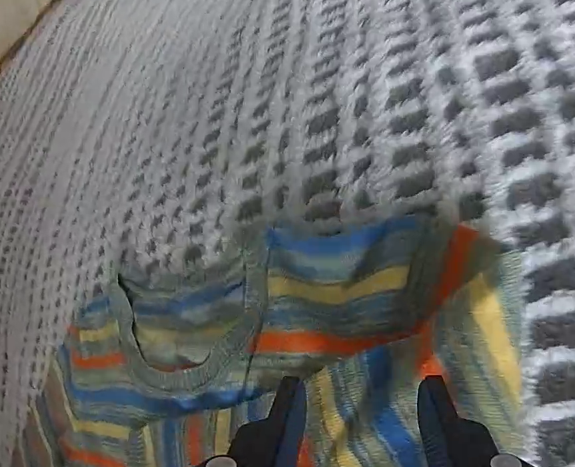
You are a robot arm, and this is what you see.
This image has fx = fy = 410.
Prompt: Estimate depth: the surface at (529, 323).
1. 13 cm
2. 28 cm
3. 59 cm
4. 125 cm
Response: 1

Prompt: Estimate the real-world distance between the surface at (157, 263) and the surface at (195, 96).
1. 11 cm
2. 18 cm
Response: 2

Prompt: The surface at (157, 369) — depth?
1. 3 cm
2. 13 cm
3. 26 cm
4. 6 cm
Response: 3

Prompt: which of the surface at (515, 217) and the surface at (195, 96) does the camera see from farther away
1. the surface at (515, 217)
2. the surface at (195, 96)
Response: 2

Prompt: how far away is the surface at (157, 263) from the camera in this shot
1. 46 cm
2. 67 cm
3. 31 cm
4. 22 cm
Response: 3

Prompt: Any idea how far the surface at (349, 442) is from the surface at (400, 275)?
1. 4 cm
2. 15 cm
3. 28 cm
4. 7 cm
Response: 4

